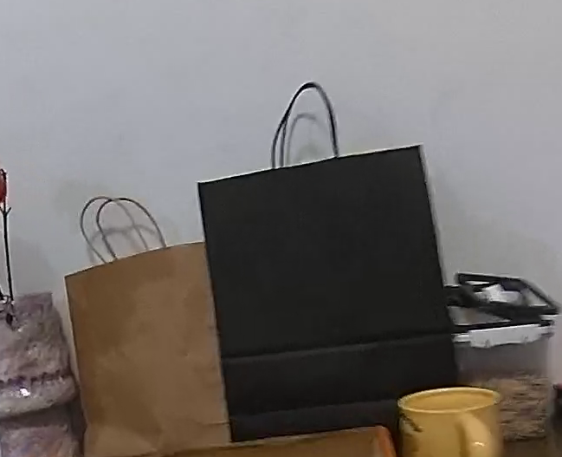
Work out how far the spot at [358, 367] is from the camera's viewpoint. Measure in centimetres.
66.9 centimetres
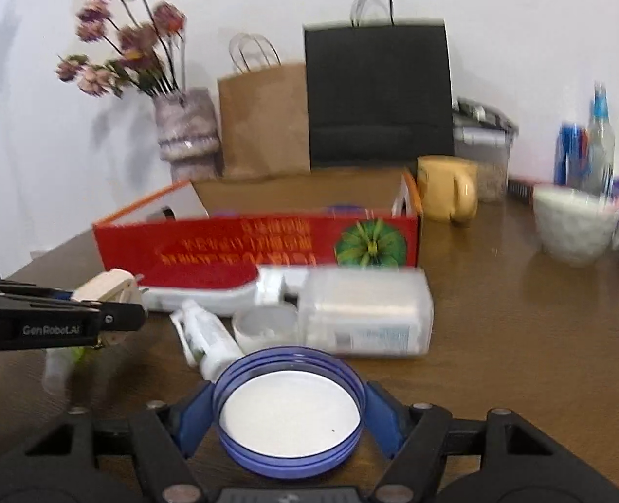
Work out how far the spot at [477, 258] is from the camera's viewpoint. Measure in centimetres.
36.4 centimetres
